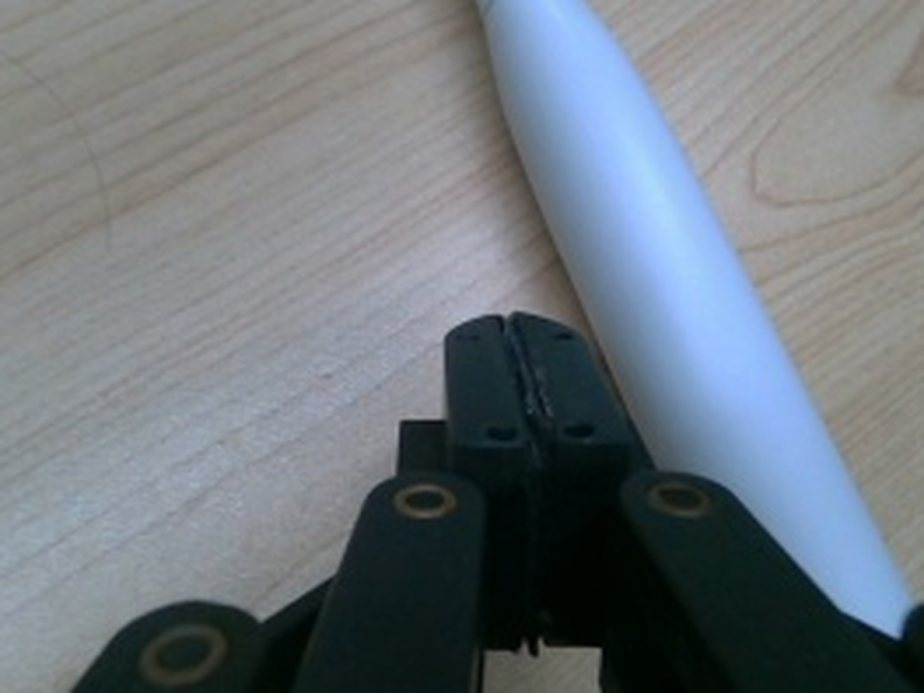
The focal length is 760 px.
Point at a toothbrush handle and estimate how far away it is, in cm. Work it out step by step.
Pixel: (666, 267)
Edges: (589, 316), (729, 245)
Apparent span = √((729 − 589)² + (316 − 245)²) = 157 px
True span ≈ 2.4 cm
Depth = focal length × true span / apparent span = 760 × 2.4 / 157 = 11.6 cm
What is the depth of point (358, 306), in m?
0.128
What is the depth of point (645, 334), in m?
0.114
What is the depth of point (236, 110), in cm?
13.7
